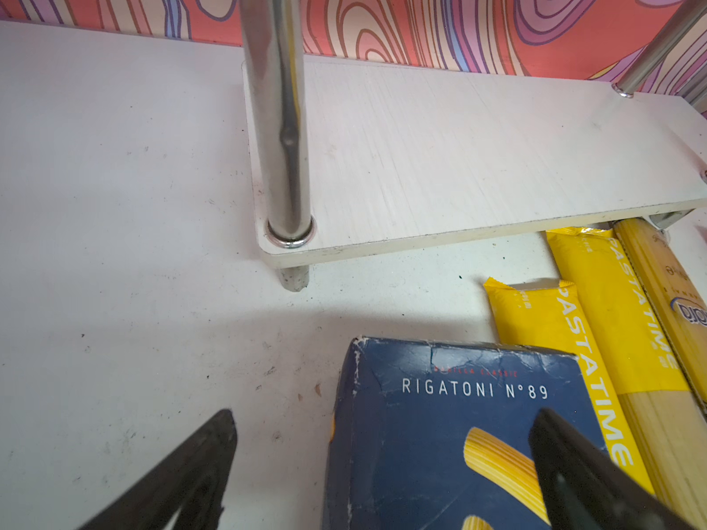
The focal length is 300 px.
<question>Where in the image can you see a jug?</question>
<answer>jug not found</answer>
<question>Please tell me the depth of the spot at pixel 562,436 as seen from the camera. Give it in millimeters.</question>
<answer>74 millimeters</answer>
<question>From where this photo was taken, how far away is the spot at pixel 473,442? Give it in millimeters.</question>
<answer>145 millimeters</answer>
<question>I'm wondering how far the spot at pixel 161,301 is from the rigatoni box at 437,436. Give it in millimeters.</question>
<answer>204 millimeters</answer>
